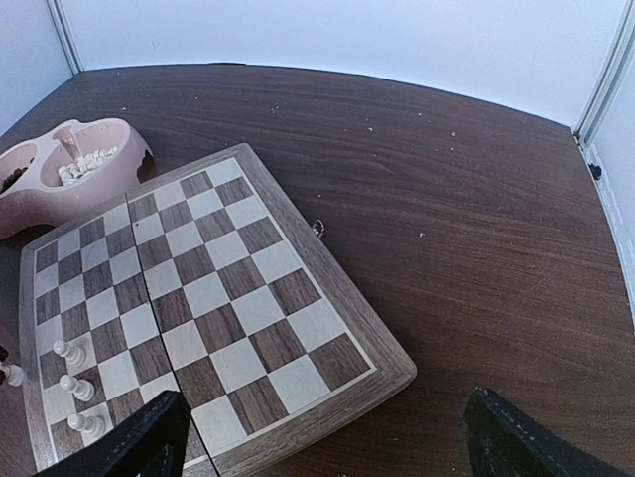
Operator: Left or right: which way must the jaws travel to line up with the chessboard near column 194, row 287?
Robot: Left
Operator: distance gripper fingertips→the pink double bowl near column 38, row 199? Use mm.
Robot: 399 mm
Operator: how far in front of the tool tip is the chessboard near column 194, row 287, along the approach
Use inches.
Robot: 5.6 in
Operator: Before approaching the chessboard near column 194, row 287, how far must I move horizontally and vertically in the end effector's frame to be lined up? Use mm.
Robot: Left 99 mm and down 46 mm
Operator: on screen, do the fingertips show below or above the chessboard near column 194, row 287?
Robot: Below
